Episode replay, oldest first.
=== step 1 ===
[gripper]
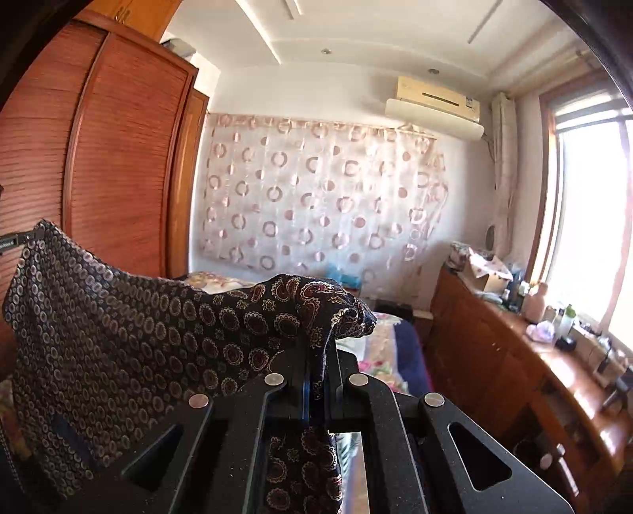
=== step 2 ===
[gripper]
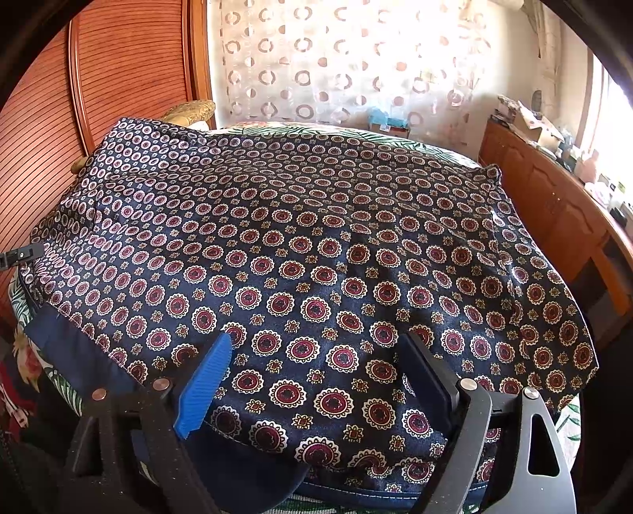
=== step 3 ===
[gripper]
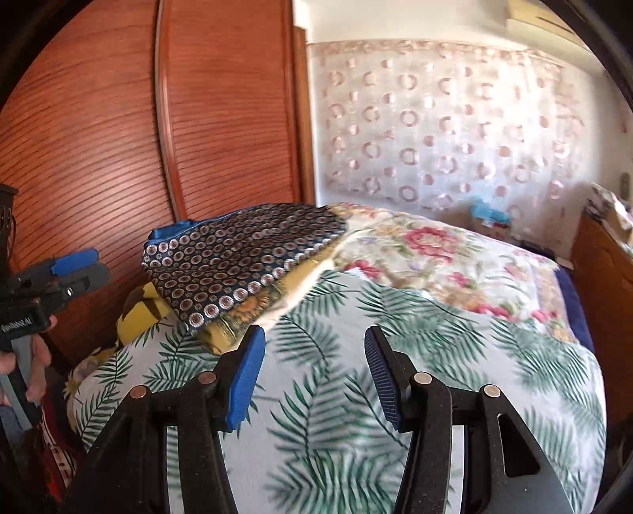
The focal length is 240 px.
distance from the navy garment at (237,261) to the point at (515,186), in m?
Approx. 1.87 metres
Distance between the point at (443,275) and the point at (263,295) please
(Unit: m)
Approx. 0.73 metres
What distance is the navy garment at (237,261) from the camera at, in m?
Approx. 0.32 metres
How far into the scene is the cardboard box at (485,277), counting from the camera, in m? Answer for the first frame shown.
Approx. 1.34 metres
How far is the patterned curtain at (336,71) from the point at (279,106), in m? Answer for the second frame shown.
Approx. 0.56 metres
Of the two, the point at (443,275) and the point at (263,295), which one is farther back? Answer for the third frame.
The point at (443,275)
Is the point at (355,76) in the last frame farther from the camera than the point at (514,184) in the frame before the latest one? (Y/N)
Y
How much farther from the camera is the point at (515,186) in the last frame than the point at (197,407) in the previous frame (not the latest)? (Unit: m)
1.18 metres
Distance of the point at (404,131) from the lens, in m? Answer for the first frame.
Approx. 1.72 metres
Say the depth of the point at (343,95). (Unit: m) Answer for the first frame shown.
Approx. 1.72 metres
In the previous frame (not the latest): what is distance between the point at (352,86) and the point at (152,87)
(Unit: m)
Approx. 1.41 metres
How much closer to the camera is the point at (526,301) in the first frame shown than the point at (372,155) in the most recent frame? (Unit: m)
0.75 metres
